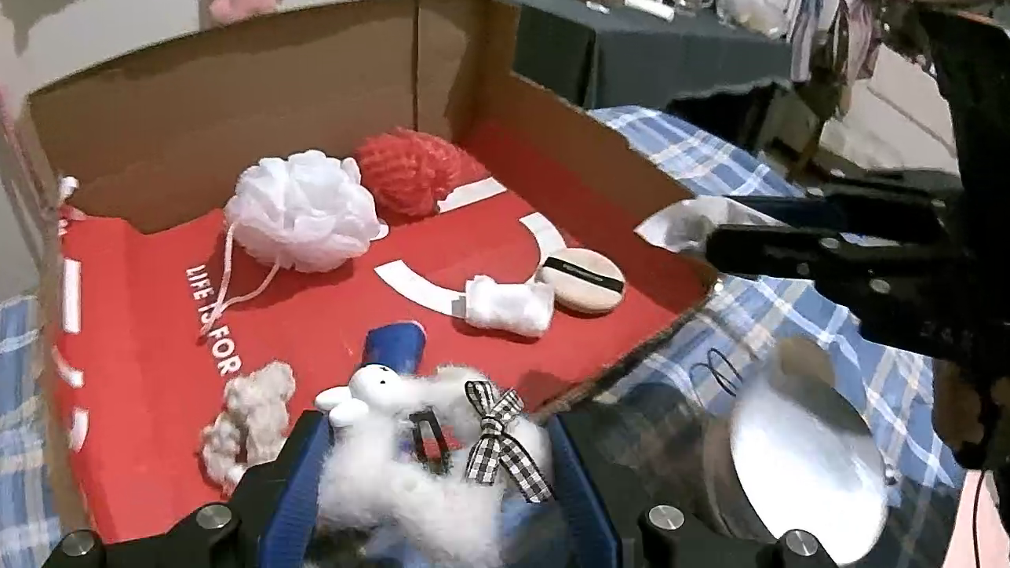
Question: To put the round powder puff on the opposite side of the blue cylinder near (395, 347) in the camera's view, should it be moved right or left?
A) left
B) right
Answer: A)

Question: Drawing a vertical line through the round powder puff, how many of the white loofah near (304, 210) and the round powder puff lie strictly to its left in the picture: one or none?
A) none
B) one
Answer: B)

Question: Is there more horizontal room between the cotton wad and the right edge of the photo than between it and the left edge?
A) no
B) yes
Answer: B)

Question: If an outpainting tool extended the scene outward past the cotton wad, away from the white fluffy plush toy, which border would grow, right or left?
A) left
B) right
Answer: A)

